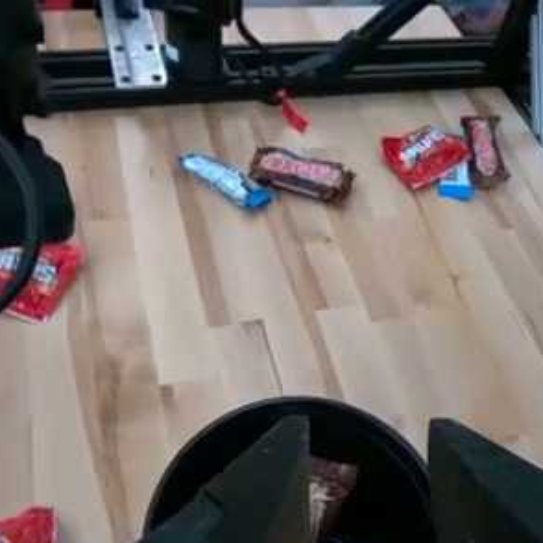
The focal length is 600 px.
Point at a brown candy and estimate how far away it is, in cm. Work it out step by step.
Position in the image: (318, 178)
Endpoints: (251, 161), (350, 186)
Size in the image = √((350 − 251)² + (186 − 161)²) = 102 px
Actual size ≈ 9.6 cm
Depth = focal length × actual size ÷ size in the image = 600 × 9.6 ÷ 102 = 56.5 cm
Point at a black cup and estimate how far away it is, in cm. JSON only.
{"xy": [383, 523], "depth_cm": 35.6}
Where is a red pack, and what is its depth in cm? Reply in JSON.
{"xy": [429, 150], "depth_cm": 60.6}
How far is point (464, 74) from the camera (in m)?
0.700
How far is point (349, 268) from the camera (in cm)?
52.6
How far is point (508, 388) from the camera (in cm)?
47.8
